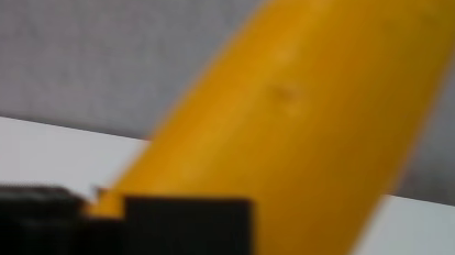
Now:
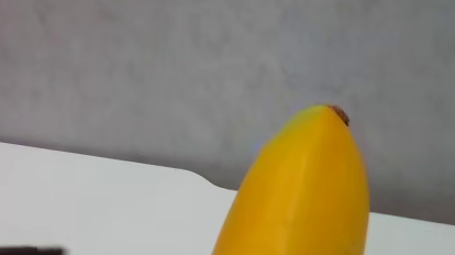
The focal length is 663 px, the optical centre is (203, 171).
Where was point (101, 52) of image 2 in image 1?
[129, 28]
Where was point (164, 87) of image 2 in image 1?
[193, 64]
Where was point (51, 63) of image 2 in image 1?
[78, 40]
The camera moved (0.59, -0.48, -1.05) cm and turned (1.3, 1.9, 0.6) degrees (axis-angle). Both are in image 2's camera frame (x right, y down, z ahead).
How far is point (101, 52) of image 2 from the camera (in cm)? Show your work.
Match in image 1: (129, 28)
Lens distortion: small
With the camera's turn undone = (129, 28) rotated by (-1.3, -1.9, -0.6) degrees = (106, 44)
Parallax in y = 44 - 52 = -8 px, too small to triangulate
Depth by eye ≈ 65.6 cm
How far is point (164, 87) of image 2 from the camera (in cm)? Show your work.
Match in image 1: (193, 64)
Lens distortion: small
With the camera's turn undone = (193, 64) rotated by (-1.3, -1.9, -0.6) degrees = (170, 80)
Parallax in y = 80 - 87 = -7 px, too small to triangulate
Depth by eye ≈ 64.3 cm
